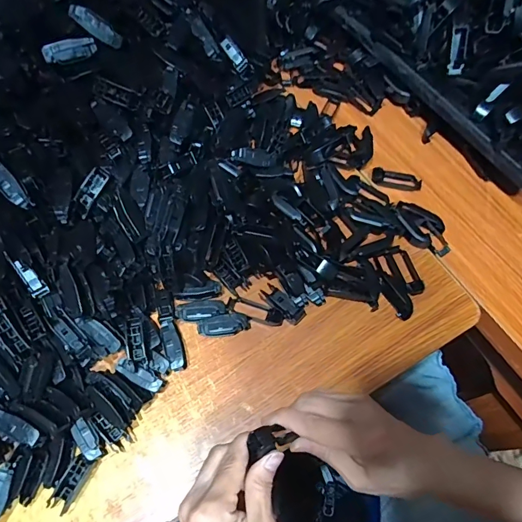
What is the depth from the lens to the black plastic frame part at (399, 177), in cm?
45.7
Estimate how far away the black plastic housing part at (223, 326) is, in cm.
39.3
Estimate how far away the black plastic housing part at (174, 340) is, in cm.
38.6
